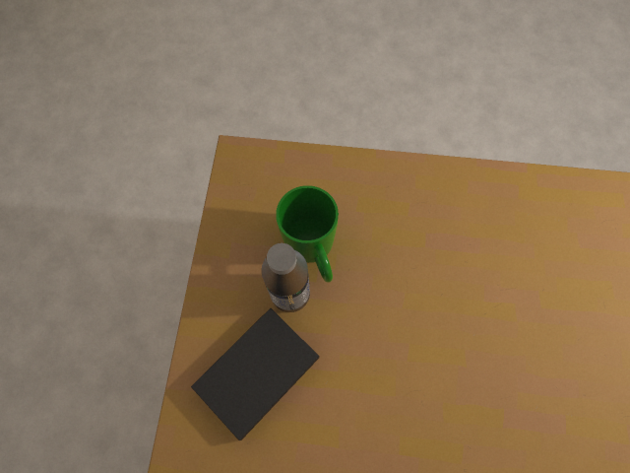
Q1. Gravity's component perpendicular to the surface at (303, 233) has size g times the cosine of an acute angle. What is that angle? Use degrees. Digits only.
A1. 0

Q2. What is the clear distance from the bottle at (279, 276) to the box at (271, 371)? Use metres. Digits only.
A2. 0.007

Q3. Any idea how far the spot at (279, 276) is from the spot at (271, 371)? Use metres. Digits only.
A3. 0.141

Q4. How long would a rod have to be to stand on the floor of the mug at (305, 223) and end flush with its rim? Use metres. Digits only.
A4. 0.085

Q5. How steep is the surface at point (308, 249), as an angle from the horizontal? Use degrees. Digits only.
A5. 88

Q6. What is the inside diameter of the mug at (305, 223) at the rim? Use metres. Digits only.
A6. 0.068

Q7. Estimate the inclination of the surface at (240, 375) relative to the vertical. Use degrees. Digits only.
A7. 90

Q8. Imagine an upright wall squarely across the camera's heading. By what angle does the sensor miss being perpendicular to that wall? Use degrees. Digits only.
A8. 21

